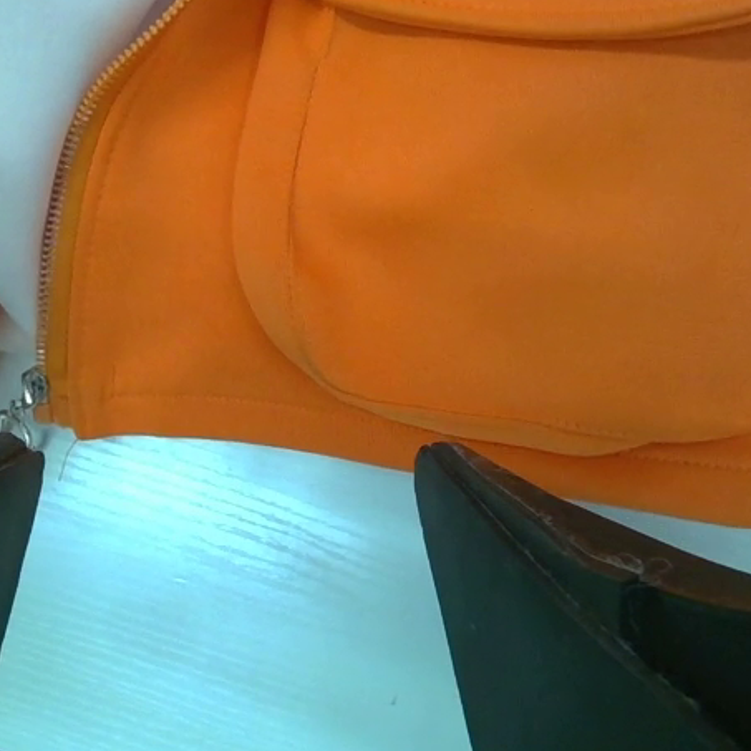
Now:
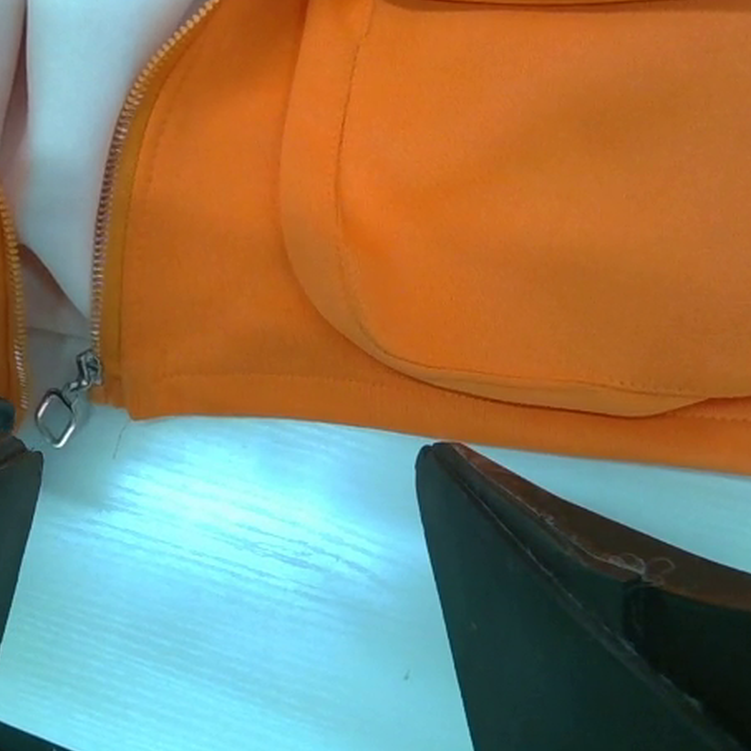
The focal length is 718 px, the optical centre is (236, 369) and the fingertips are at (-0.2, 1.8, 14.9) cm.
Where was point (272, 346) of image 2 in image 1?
[224, 370]
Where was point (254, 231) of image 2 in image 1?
[206, 254]
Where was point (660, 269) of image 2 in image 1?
[609, 311]
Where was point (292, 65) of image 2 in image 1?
[249, 85]
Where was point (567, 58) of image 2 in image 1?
[528, 93]
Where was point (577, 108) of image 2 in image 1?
[536, 145]
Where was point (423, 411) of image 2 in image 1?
[373, 442]
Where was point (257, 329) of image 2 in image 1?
[209, 353]
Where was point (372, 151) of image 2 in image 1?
[327, 178]
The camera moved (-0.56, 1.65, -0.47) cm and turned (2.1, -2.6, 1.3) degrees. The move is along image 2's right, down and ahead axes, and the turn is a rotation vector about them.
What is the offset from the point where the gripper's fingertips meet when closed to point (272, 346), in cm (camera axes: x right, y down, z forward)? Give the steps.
Same point in image 1: (224, 370)
Lens distortion: small
With the camera's turn undone = (224, 370) rotated by (-2.1, 2.6, -1.3) degrees = (257, 396)
Parallax in y = 396 - 346 = 50 px
Pixels from centre = 396 - 369 = 27 px
Depth = (focal length * move down - pixels from centre * move ahead) / parallax = (718 * 1.65 - 27 * (-0.47)) / 50 = (1184.7 - (-12.69)) / 50 = 1197.39 / 50 = 23.9 cm
Right of the camera = (x - centre x) * depth / focal length = (272 - 236) * 23.9 / 718 = 1.2 cm
Down from the camera = (y - centre y) * depth / focal length = (346 - 369) * 23.9 / 718 = -0.8 cm
From the fingertips = (right, down, depth) - fingertips = (1.2, -0.8, 23.9) - (-0.2, 1.8, 14.9) = (1.4, -2.6, 9.0) cm
If I closed now, would that point be between the fingertips? no
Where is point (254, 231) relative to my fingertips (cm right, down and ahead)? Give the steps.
Same point in image 1: (206, 254)
Lens distortion: small
With the camera's turn undone = (206, 254) rotated by (-2.1, 2.6, -1.3) degrees = (236, 281)
Parallax in y = 281 - 231 = 50 px
Pixels from centre = 281 - 369 = -88 px
Depth = (focal length * move down - pixels from centre * move ahead) / parallax = (718 * 1.65 - (-88) * (-0.47)) / 50 = (1184.7 - 41.36) / 50 = 1143.34 / 50 = 22.9 cm
Right of the camera = (x - centre x) * depth / focal length = (254 - 236) * 22.9 / 718 = 0.6 cm
Down from the camera = (y - centre y) * depth / focal length = (231 - 369) * 22.9 / 718 = -4.4 cm
From the fingertips = (right, down, depth) - fingertips = (0.6, -4.4, 22.9) - (-0.2, 1.8, 14.9) = (0.8, -6.2, 8.0) cm
If I closed now, would that point be between the fingertips? no
